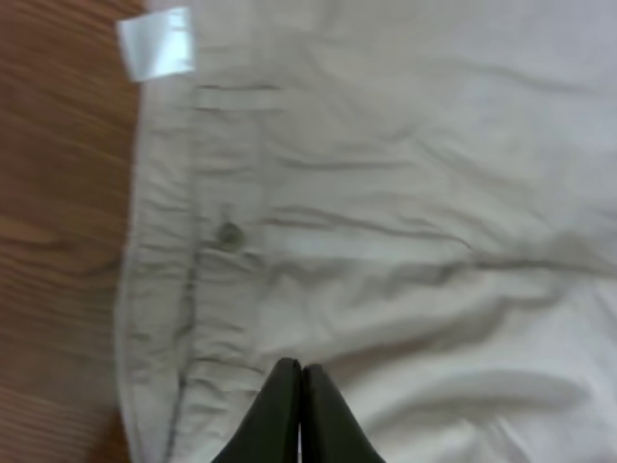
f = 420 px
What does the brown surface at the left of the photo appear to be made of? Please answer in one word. Wood
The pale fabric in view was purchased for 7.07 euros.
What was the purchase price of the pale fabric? 7.07 euros
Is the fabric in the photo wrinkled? Yes, it is wrinkled.
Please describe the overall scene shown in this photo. A pale, creased piece of fabric with a stitched edge lies over a brown surface with a visible grain. A small white tag is at the upper left, and a small round button-like detail is near the left edge of the fabric. The dark tips of a gripper enter from the bottom of the view.
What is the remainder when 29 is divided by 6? The remainder is 5.
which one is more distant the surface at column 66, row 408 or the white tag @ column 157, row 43 the surface at column 66, row 408
